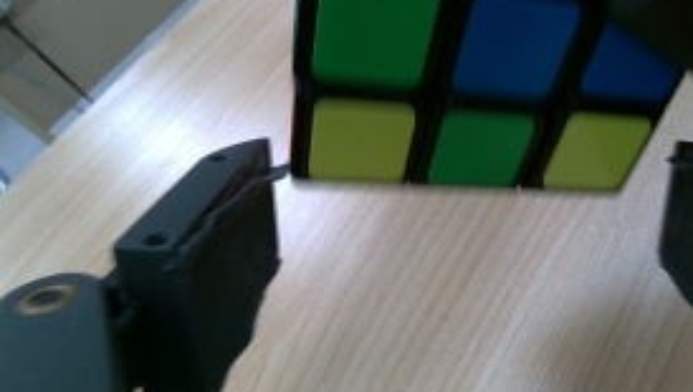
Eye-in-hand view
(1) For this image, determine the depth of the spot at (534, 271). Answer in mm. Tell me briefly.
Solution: Approximately 170 mm.
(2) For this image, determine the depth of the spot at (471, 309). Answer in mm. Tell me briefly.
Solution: Approximately 174 mm.
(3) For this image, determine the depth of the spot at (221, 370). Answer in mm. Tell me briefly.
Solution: Approximately 81 mm.
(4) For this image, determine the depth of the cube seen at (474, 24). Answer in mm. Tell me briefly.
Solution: Approximately 105 mm.
